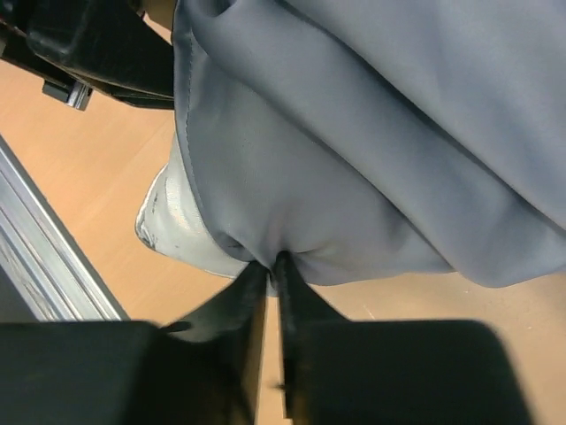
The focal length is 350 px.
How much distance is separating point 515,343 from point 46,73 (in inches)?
12.47

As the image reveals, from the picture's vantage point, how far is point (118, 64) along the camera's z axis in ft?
0.33

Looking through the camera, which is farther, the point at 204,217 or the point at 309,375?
the point at 204,217

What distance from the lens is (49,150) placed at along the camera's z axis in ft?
1.16

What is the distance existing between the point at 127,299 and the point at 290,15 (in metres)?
0.32

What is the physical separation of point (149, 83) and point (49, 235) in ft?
1.07

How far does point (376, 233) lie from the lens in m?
0.13

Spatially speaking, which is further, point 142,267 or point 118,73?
point 142,267

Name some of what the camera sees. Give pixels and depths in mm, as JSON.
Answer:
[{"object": "pillow", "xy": [178, 234], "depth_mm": 147}]

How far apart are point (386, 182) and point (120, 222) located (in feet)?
0.97

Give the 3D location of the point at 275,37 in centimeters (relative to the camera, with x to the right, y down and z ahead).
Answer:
(-0.2, -4.7, 9.2)

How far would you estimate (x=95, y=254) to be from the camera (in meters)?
0.35

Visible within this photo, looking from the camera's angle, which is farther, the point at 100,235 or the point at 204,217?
the point at 100,235

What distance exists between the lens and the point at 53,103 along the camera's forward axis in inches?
13.67

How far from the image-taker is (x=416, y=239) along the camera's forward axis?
0.434 ft

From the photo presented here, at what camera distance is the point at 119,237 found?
0.34 metres

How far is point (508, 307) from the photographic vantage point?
248mm

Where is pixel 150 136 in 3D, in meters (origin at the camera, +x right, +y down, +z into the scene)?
(-0.123, -0.072, 0.320)
